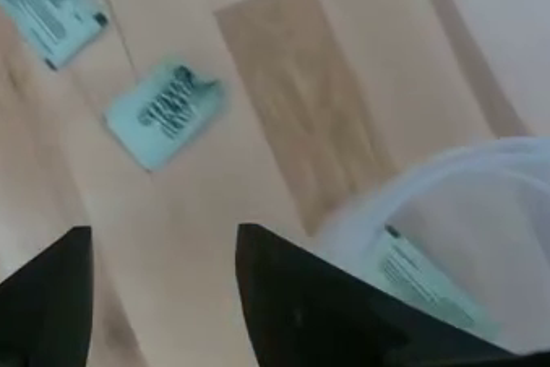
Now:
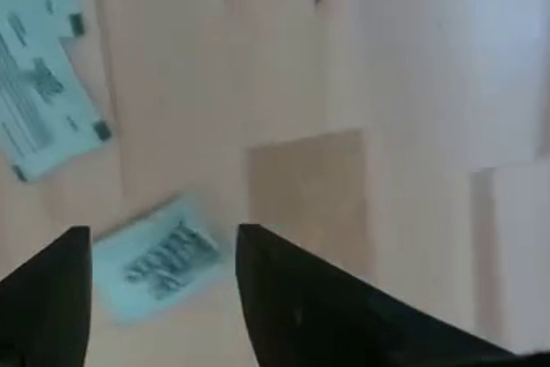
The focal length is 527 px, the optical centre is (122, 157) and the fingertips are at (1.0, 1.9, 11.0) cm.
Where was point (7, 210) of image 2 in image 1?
[46, 93]
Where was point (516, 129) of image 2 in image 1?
out of view
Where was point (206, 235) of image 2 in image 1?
[197, 78]
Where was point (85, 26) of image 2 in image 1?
out of view
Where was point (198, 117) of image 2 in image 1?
out of view
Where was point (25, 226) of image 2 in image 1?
[60, 102]
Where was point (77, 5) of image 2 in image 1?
out of view
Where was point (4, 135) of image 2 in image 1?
[33, 37]
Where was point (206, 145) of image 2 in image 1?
[181, 13]
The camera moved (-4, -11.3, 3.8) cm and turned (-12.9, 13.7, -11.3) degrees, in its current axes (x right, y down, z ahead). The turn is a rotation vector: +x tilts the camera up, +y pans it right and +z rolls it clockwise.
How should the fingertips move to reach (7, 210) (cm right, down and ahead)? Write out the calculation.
Match in image 1: (46, 93)
Lens distortion: small
Without the rotation = (46, 93) rotated by (12.9, -13.7, 11.3) degrees = (-70, -71)
Disparity in y = -71 − 210 = -281 px
Pixels from centre = -71 − 157 = -228 px
Depth = (focal length × move down − pixels from centre × move ahead) / disparity = (527 × (-11.3) − (-228) × 3.8) / (-281) = (-5955.1 − (-866.4)) / (-281) = -5088.7 / (-281) = 18.1 cm
Right of the camera = (x − centre x) × depth / focal length = (7 − 122) × 18.1 / 527 = -3.9 cm
Down from the camera = (y − centre y) × depth / focal length = (210 − 157) × 18.1 / 527 = 1.8 cm
From the fingertips = (right, down, depth) − fingertips = (-3.9, 1.8, 18.1) − (1.0, 1.9, 11.0) = (-4.9, -0.1, 7.1) cm
Would the fingertips close on that exact spot? no
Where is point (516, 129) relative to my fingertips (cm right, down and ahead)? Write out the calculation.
Match in image 1: out of view, so can't triangulate
Estimated depth ≈ 20.1 cm
Right of the camera ≈ 15.3 cm
Down from the camera ≈ -1.1 cm
From the fingertips = (right, down, depth) − fingertips = (15.3, -1.1, 20.1) − (1.0, 1.9, 11.0) = (14.3, -3.0, 9.1) cm
Would the fingertips close on that exact spot? no
